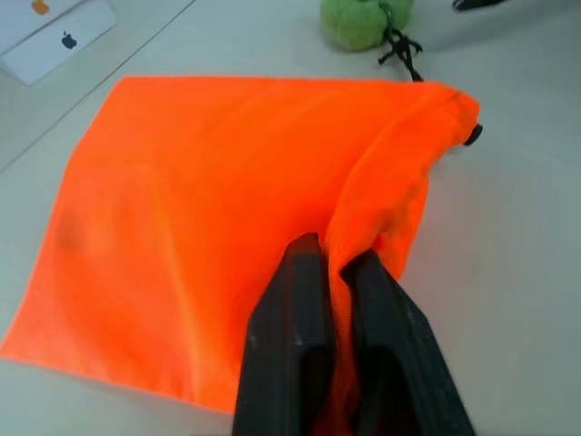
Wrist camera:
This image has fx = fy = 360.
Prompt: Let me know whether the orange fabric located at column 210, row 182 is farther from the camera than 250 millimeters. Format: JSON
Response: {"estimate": false}

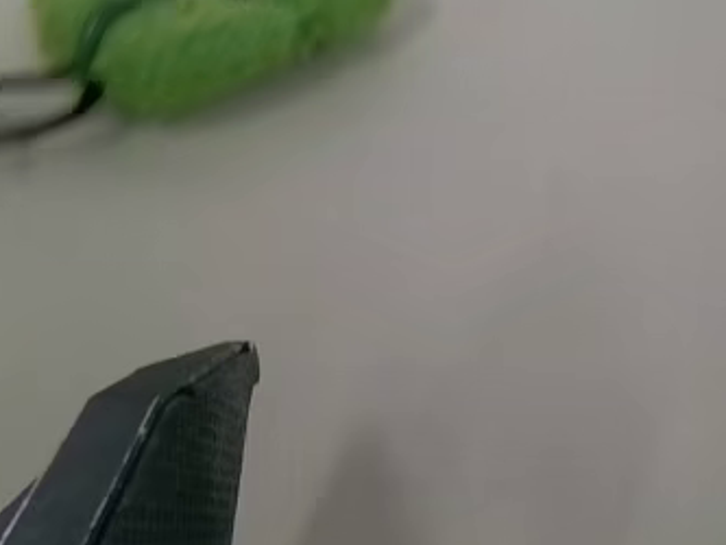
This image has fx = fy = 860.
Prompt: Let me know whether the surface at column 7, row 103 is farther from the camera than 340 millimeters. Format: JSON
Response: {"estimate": false}

